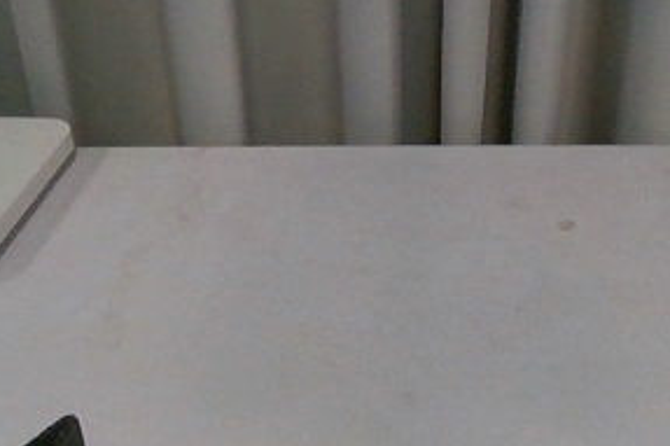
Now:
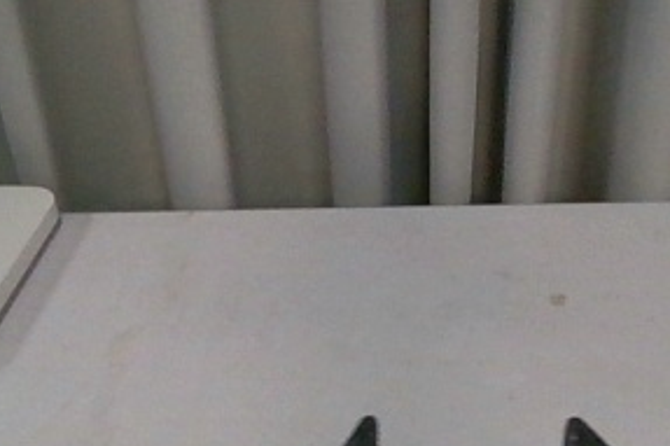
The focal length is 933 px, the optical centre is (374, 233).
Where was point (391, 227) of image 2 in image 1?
[401, 162]
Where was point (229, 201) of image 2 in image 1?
[242, 143]
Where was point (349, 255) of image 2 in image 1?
[359, 186]
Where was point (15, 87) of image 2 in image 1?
[33, 21]
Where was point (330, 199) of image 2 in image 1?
[341, 145]
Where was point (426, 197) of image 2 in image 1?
[436, 144]
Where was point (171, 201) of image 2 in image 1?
[184, 144]
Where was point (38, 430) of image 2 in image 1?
[49, 329]
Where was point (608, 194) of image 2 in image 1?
[616, 142]
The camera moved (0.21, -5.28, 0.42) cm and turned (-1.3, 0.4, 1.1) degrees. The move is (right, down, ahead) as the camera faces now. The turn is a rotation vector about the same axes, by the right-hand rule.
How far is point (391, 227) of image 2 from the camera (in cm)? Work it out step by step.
In image 1: (401, 162)
Lens distortion: small
Corrected for the turn = (401, 162) rotated by (1.3, -0.4, -1.1) degrees = (393, 140)
Parallax in y = 140 - 227 = -87 px
Pixels from centre = 140 - 233 = -93 px
Depth = (focal length * move down - pixels from centre * move ahead) / parallax = (933 * (-5.28) - (-93) * 0.42) / (-87) = (-4926.24 - (-39.06)) / (-87) = -4887.18 / (-87) = 56.2 cm
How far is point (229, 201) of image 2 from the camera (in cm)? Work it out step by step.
In image 1: (242, 143)
Lens distortion: small
Corrected for the turn = (242, 143) rotated by (1.3, -0.4, -1.1) degrees = (233, 124)
Parallax in y = 124 - 201 = -77 px
Pixels from centre = 124 - 233 = -109 px
Depth = (focal length * move down - pixels from centre * move ahead) / parallax = (933 * (-5.28) - (-109) * 0.42) / (-77) = (-4926.24 - (-45.78)) / (-77) = -4880.46 / (-77) = 63.4 cm
